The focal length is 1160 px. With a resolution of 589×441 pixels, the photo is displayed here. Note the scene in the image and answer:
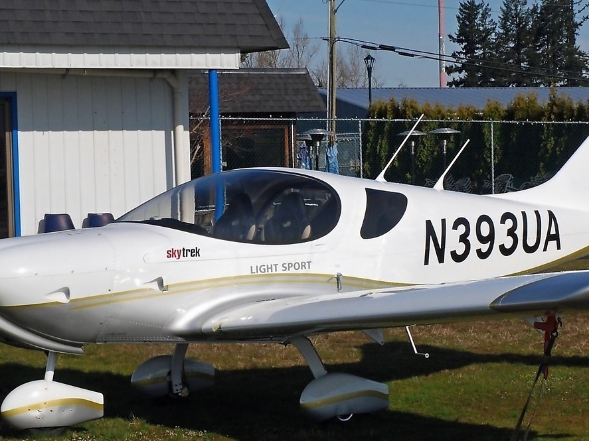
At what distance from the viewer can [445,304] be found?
23.1 ft

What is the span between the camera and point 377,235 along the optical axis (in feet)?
29.9

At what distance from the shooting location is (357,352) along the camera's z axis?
38.0 ft

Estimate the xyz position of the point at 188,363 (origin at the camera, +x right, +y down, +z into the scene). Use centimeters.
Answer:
(-90, 121, 977)

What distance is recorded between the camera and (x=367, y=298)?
25.3 feet

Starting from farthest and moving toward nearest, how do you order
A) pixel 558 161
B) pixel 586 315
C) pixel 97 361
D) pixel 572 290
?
1. pixel 558 161
2. pixel 586 315
3. pixel 97 361
4. pixel 572 290

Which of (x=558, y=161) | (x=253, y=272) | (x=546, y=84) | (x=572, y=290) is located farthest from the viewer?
(x=546, y=84)

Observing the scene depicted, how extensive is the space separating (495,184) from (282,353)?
1956cm

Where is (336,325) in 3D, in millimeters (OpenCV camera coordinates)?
(276, 692, 7604)

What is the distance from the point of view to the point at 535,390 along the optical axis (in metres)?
9.30

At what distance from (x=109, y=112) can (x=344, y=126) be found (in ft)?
116

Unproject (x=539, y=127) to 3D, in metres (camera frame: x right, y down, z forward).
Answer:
(6.72, -2.55, 31.55)

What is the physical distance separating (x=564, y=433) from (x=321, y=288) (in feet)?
6.95

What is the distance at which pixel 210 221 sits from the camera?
8567 millimetres

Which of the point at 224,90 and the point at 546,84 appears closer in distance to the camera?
the point at 224,90

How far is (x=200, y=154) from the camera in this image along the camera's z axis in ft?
103

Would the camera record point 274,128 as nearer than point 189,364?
No

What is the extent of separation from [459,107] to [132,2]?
21017mm

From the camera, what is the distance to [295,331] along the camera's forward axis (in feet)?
25.7

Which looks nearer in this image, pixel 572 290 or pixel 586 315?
pixel 572 290

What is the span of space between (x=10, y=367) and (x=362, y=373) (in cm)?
332

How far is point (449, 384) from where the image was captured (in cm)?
982

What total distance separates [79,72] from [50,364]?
310 inches
